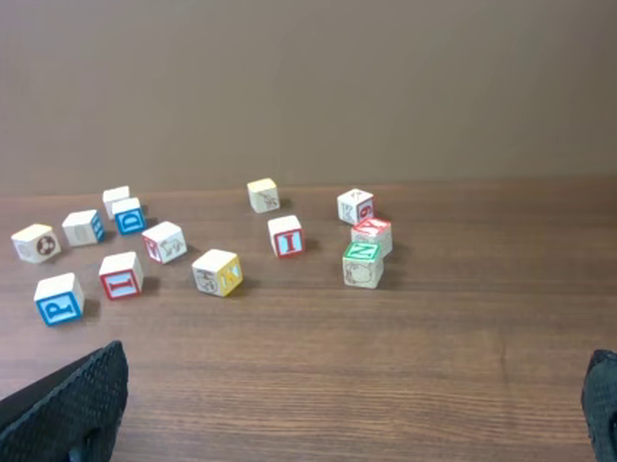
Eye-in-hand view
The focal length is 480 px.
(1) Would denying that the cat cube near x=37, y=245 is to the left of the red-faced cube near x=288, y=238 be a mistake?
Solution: yes
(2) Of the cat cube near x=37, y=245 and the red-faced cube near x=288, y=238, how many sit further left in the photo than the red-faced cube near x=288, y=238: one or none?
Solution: one
